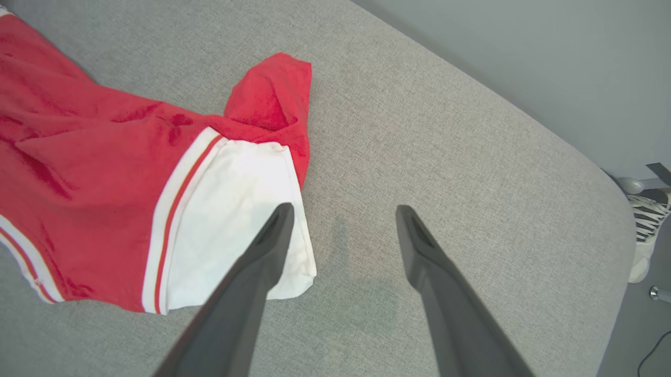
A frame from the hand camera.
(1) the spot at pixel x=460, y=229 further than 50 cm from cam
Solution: nope
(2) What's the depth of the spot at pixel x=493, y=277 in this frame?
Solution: Approximately 23.1 cm.
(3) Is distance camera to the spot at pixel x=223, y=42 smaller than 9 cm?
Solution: nope
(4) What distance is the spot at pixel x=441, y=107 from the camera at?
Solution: About 24.4 cm from the camera.
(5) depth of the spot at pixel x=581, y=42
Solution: About 28.1 cm.
